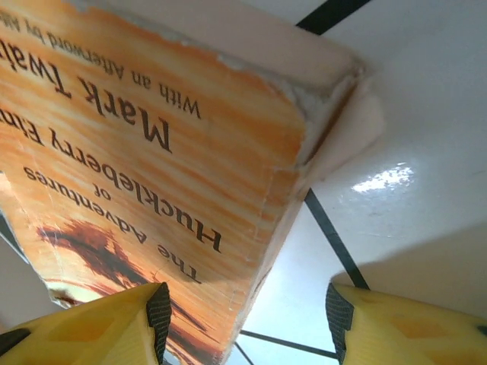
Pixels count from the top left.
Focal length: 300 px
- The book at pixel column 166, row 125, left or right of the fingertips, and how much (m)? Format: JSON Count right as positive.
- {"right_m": -0.019}
